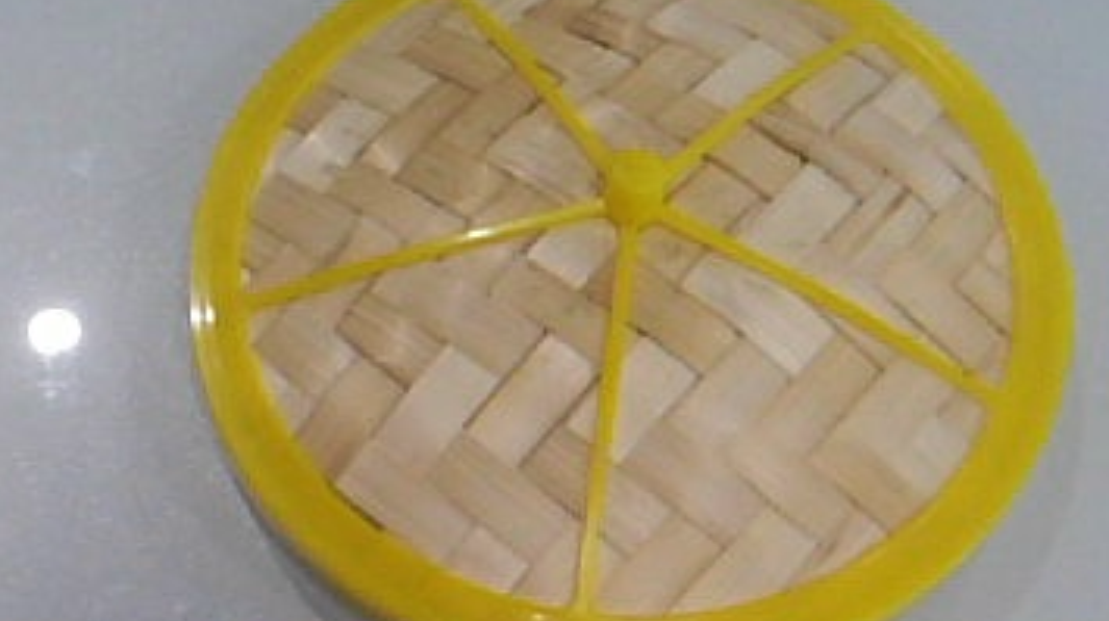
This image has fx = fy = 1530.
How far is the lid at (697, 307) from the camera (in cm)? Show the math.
True size ≈ 21.6 cm
Edge pixels: (195, 307), (1069, 307)
Apparent size = 1069 − 195 = 874 px
Depth = focal length × true size / apparent size = 1530 × 21.6 / 874 = 37.8 cm
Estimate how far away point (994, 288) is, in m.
0.379
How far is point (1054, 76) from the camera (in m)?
0.439
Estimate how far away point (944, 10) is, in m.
0.450
